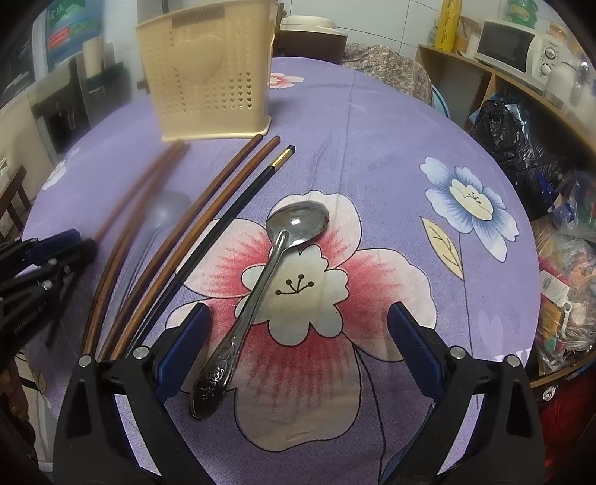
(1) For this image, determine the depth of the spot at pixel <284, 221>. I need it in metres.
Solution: 0.147
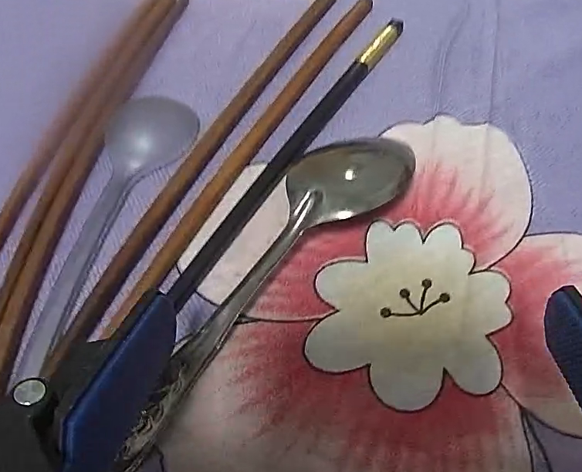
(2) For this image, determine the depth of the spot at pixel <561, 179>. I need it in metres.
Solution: 0.164
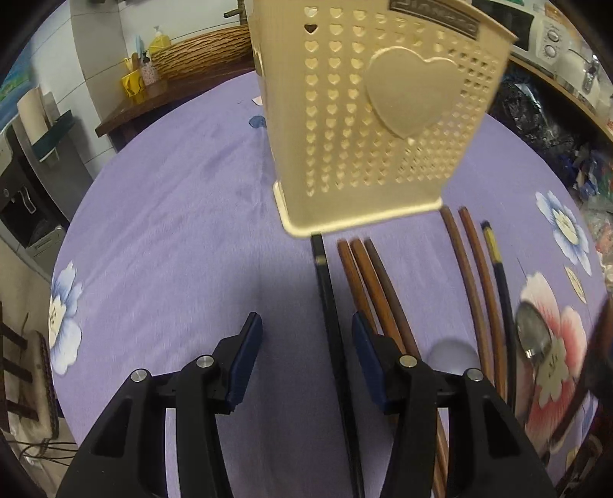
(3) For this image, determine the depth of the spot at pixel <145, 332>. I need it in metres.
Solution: 0.119
